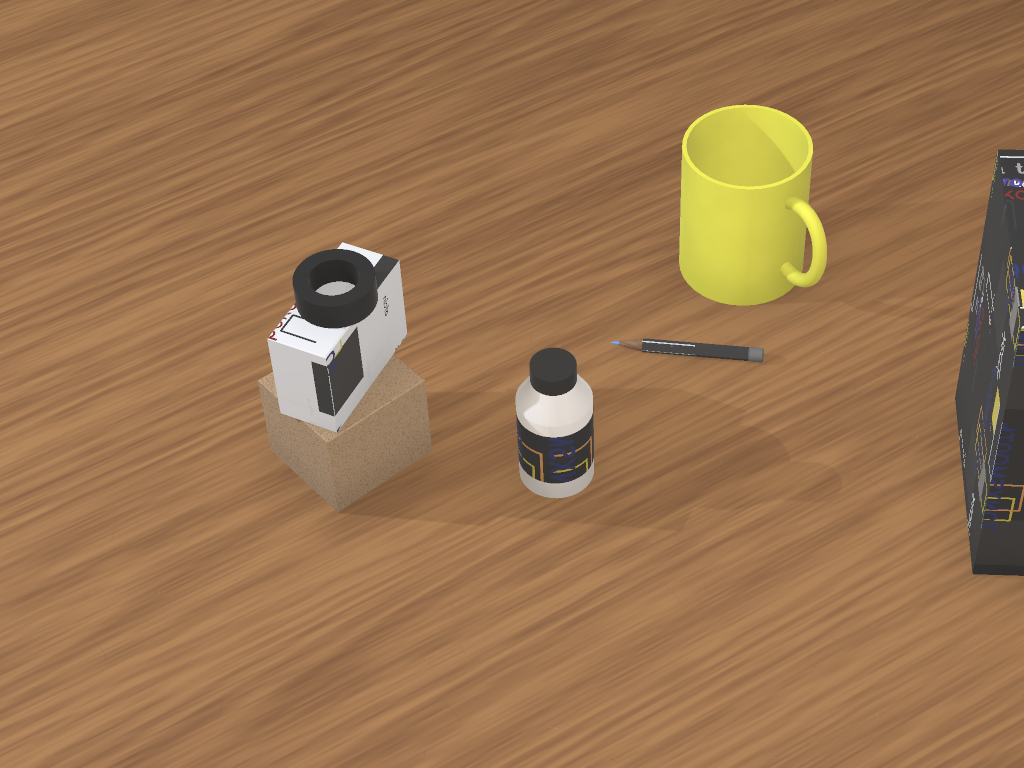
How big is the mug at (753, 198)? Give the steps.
Physical size ≈ 14.0 cm
Edges: (753, 105), (753, 304)
Size in pixels = 304 - 105 = 199 px
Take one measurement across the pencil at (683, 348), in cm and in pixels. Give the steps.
Physical size ≈ 10.6 cm
Edges: (611, 342), (763, 355)
Size in pixels = √((763 - 611)² + (355 - 342)²) = 153 px
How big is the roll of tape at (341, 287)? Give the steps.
Physical size ≈ 5.0 cm
Edges: (295, 295), (375, 282)
Size in pixels = √((375 - 295)² + (295 - 282)²) = 81 px
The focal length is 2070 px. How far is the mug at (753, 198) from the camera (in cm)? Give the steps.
Depth = focal length · physical size / size in pixels = 2070 · 14.0 / 199 = 145.6 cm
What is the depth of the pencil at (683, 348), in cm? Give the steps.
Depth = focal length · physical size / size in pixels = 2070 · 10.6 / 153 = 143.4 cm
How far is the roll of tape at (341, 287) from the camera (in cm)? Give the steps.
Depth = focal length · physical size / size in pixels = 2070 · 5.0 / 81 = 127.8 cm
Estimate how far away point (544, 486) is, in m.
1.357
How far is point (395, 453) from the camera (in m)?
1.368
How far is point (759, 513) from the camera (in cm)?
134.7
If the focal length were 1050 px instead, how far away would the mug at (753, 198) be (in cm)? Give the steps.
Depth = focal length · physical size / size in pixels = 1050 · 14.0 / 199 = 73.9 cm
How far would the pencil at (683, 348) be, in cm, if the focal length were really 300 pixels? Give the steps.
Depth = focal length · physical size / size in pixels = 300 · 10.6 / 153 = 20.8 cm
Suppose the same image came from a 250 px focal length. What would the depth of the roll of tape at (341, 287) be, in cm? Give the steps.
Depth = focal length · physical size / size in pixels = 250 · 5.0 / 81 = 15.4 cm
